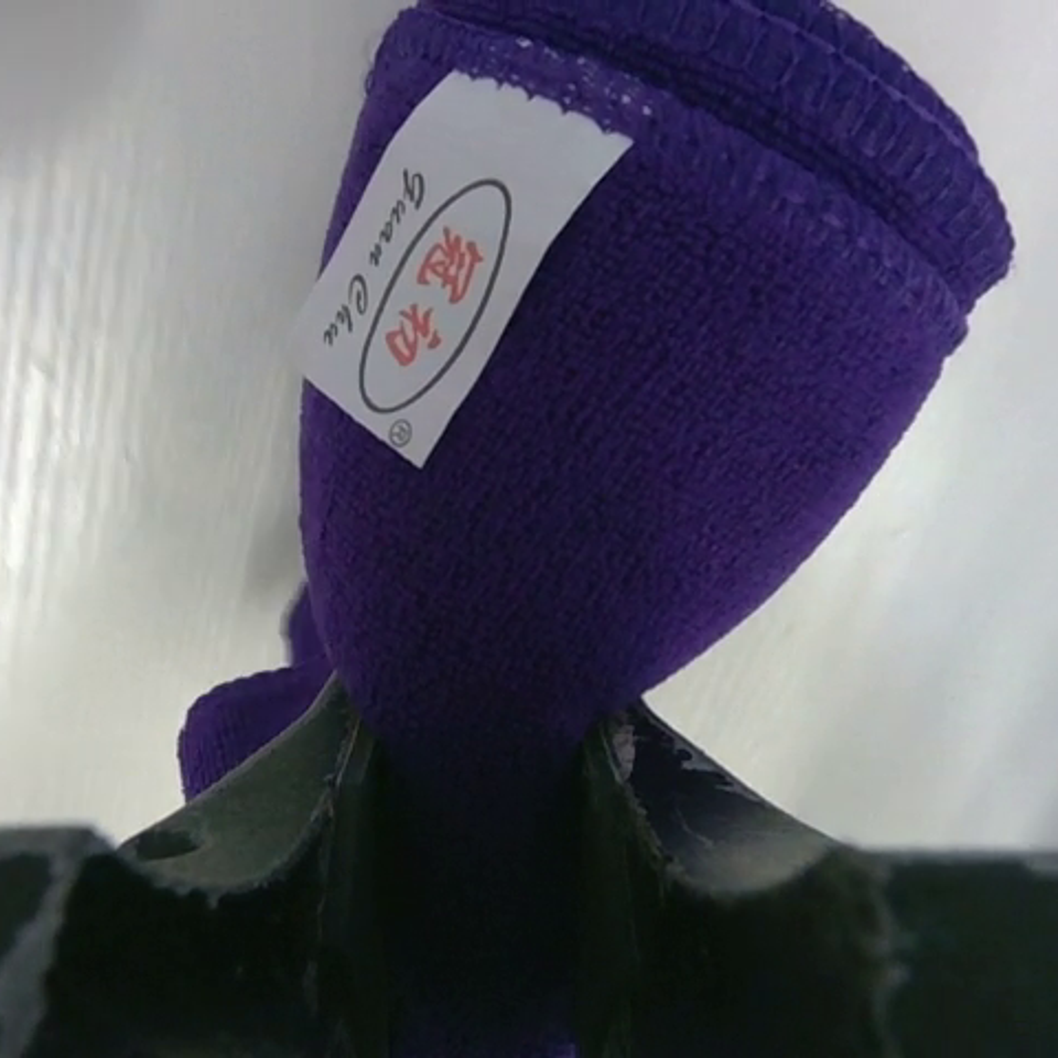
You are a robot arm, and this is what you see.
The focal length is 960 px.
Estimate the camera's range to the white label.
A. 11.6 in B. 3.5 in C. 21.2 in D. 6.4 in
B

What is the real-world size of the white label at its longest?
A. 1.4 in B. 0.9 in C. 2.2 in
A

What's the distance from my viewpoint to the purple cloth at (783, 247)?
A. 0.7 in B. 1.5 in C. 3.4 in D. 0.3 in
C

